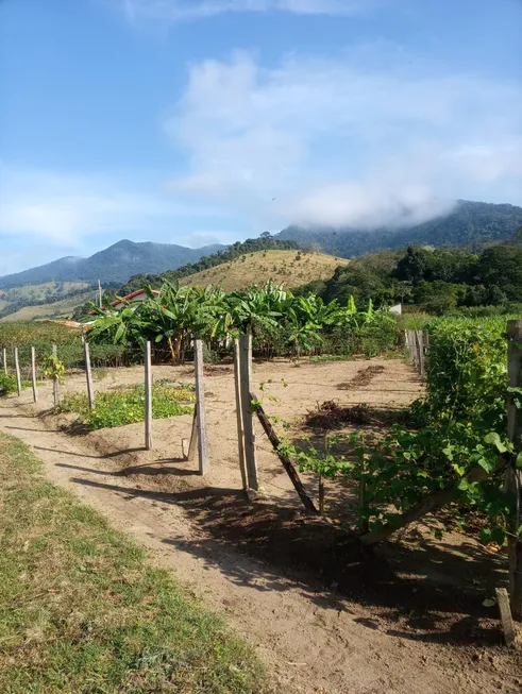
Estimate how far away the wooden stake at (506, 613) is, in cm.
295.7
